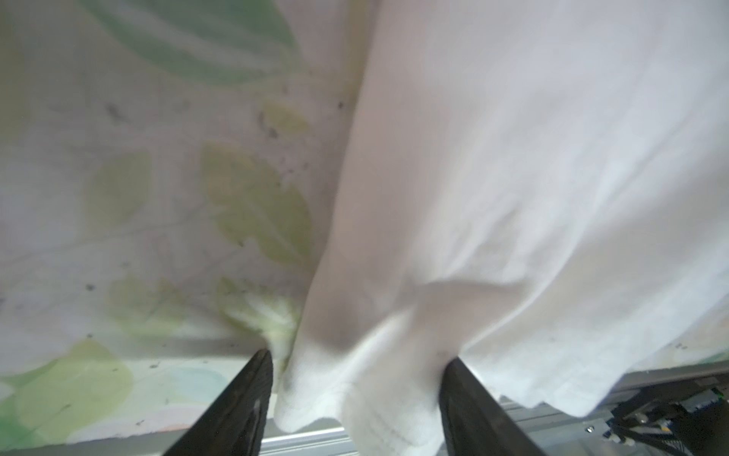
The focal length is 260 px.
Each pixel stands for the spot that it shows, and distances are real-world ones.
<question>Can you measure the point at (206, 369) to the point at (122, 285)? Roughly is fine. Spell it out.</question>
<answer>forty-five millimetres</answer>
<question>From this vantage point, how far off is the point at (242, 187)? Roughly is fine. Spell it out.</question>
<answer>sixty-one millimetres</answer>
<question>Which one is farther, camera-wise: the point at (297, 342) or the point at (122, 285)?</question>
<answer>the point at (297, 342)</answer>
